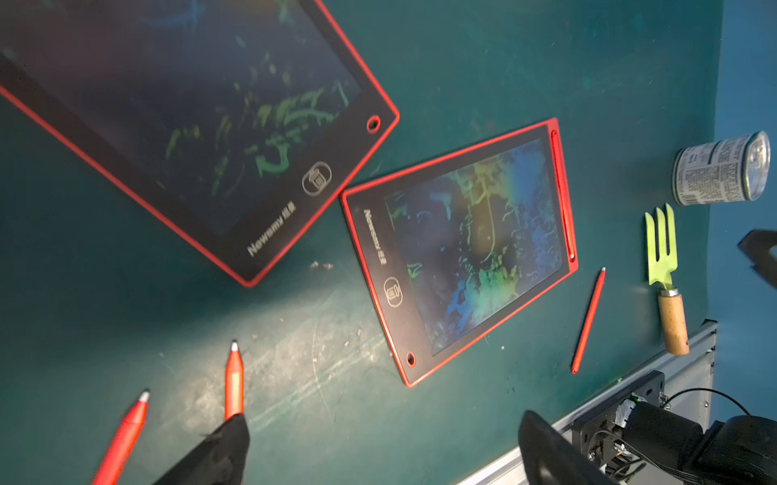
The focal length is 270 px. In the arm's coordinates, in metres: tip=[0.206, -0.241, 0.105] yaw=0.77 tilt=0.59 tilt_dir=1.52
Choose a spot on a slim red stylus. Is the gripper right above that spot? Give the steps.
Slim red stylus: pixel (600, 280)
Where the gripper would land: (322, 333)
Error right in the picture ≈ 0.309 m
Error up in the picture ≈ 0.013 m
Picture right, in the arm's axes = (cos(yaw), sin(yaw)) = (cos(0.77), sin(0.77)) = (0.718, 0.696)
Picture up, in the arm's axes = (-sin(yaw), cos(yaw)) = (-0.696, 0.718)
Move = error right × picture right + error up × picture up = 0.309 × (0.718, 0.696) + 0.013 × (-0.696, 0.718) = (0.213, 0.224) m
Goal = tip + move = (0.206, -0.241) + (0.213, 0.224) = (0.419, -0.017) m
Length of the move = √(0.213² + 0.224²) = 0.309 m
Lined up (within 0.02 m)? 0.309 ≥ 0.02, so no
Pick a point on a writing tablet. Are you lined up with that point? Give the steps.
Writing tablet: pixel (462, 228)
Where the gripper would land: (322, 333)
Error right in the picture ≈ 0.114 m
Error up in the picture ≈ 0.065 m
Picture right, in the arm's axes = (cos(yaw), sin(yaw)) = (cos(0.77), sin(0.77)) = (0.718, 0.696)
Picture up, in the arm's axes = (-sin(yaw), cos(yaw)) = (-0.696, 0.718)
Move = error right × picture right + error up × picture up = 0.114 × (0.718, 0.696) + 0.065 × (-0.696, 0.718) = (0.037, 0.126) m
Goal = tip + move = (0.206, -0.241) + (0.037, 0.126) = (0.243, -0.115) m
Length of the move = √(0.037² + 0.126²) = 0.131 m
Lined up (within 0.02 m)? 0.131 ≥ 0.02, so no
